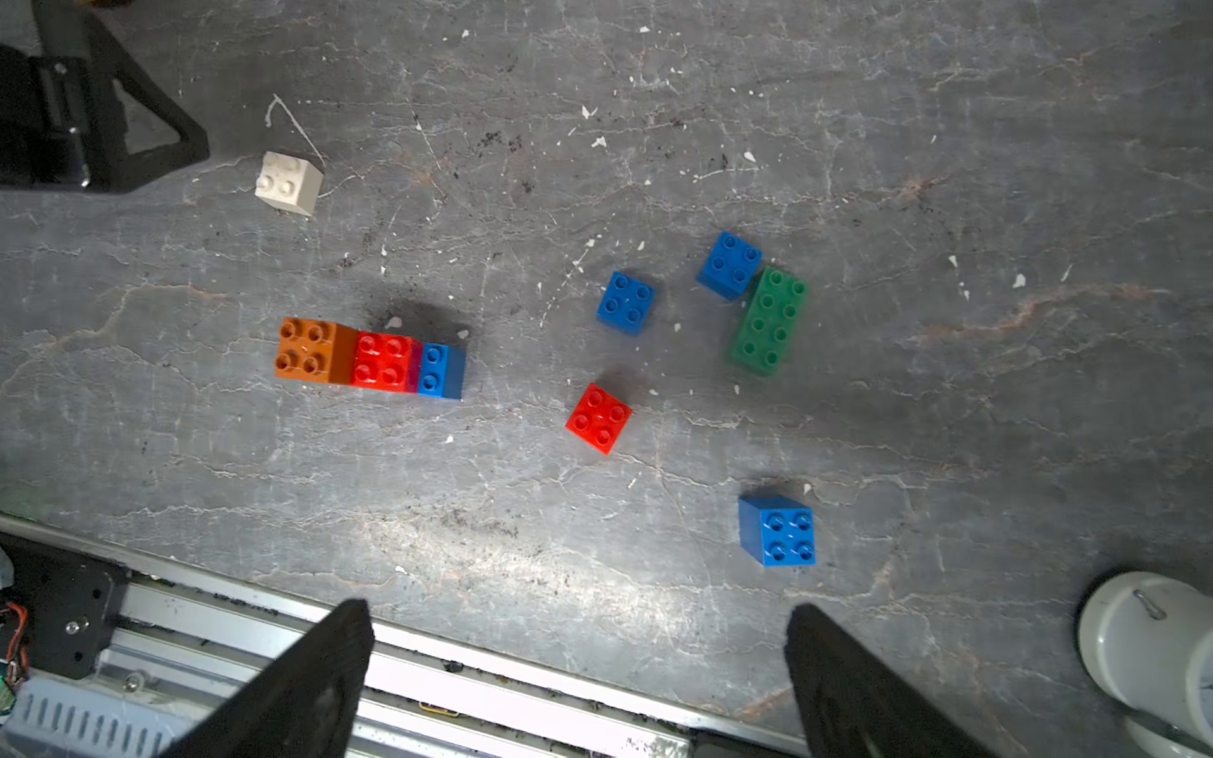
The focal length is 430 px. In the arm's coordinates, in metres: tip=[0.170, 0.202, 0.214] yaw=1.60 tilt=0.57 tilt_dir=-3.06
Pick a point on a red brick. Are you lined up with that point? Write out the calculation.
Red brick: pixel (597, 417)
Spot straight below the gripper: (595, 490)
Offset right in the picture ≈ 0.001 m
Offset up in the picture ≈ 0.047 m
Picture right, in the arm's axes = (cos(yaw), sin(yaw)) = (cos(1.60), sin(1.60)) = (-0.029, 1.000)
Picture up, in the arm's axes = (-sin(yaw), cos(yaw)) = (-1.000, -0.029)
Move = offset right · picture right + offset up · picture up = 0.001 · (-0.029, 1.000) + 0.047 · (-1.000, -0.029) = (-0.047, 0.000) m
Goal = tip + move = (0.170, 0.202) + (-0.047, 0.000) = (0.123, 0.202) m
Distance to move = √((-0.047)² + 0.000²) = 0.047 m
Lined up (within 0.02 m)? 0.047 ≥ 0.02, so no
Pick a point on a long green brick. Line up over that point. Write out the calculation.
Long green brick: pixel (768, 321)
Spot straight below the gripper: (595, 490)
Offset right in the picture ≈ 0.116 m
Offset up in the picture ≈ 0.109 m
Picture right, in the arm's axes = (cos(yaw), sin(yaw)) = (cos(1.60), sin(1.60)) = (-0.029, 1.000)
Picture up, in the arm's axes = (-sin(yaw), cos(yaw)) = (-1.000, -0.029)
Move = offset right · picture right + offset up · picture up = 0.116 · (-0.029, 1.000) + 0.109 · (-1.000, -0.029) = (-0.112, 0.113) m
Goal = tip + move = (0.170, 0.202) + (-0.112, 0.113) = (0.058, 0.315) m
Distance to move = √((-0.112)² + 0.113²) = 0.159 m
Lined up before the move (within 0.02 m)? 0.159 ≥ 0.02, so no
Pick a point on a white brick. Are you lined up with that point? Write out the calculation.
White brick: pixel (290, 183)
Spot straight below the gripper: (595, 490)
Offset right in the picture ≈ -0.216 m
Offset up in the picture ≈ 0.198 m
Picture right, in the arm's axes = (cos(yaw), sin(yaw)) = (cos(1.60), sin(1.60)) = (-0.029, 1.000)
Picture up, in the arm's axes = (-sin(yaw), cos(yaw)) = (-1.000, -0.029)
Move = offset right · picture right + offset up · picture up = -0.216 · (-0.029, 1.000) + 0.198 · (-1.000, -0.029) = (-0.192, -0.222) m
Goal = tip + move = (0.170, 0.202) + (-0.192, -0.222) = (-0.022, -0.020) m
Distance to move = √((-0.192)² + (-0.222)²) = 0.294 m
Lined up (within 0.02 m)? 0.294 ≥ 0.02, so no
